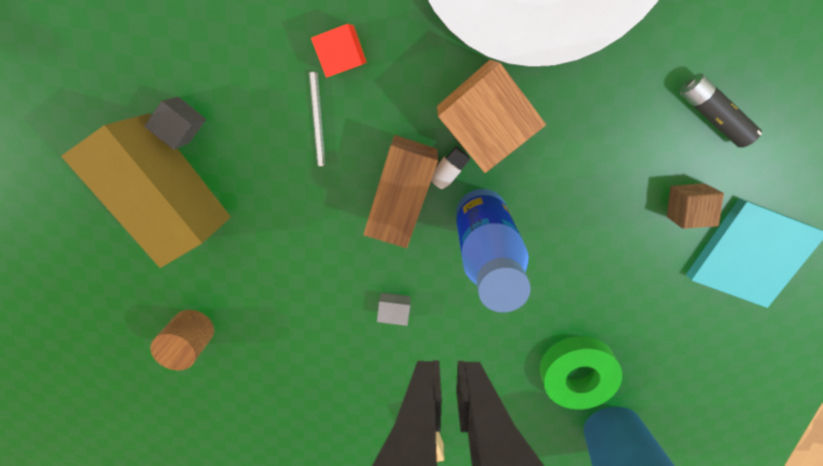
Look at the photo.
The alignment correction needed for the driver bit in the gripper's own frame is 8.8 centimeters left and 4.4 centimeters up.
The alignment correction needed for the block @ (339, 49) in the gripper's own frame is 6.4 centimeters left and 9.3 centimeters up.
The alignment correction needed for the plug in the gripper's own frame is 1.5 centimeters right and 0.9 centimeters up.
